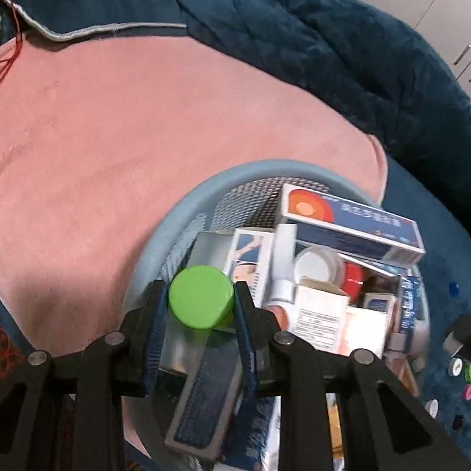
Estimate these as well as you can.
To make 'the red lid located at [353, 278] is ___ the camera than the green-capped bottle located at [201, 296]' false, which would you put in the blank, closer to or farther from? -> closer to
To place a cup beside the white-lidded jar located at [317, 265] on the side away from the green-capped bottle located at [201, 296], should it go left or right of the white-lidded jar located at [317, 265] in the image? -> right
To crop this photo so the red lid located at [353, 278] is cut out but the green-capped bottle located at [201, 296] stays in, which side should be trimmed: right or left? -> right
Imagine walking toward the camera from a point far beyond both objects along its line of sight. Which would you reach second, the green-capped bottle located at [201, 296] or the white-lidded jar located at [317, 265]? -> the green-capped bottle
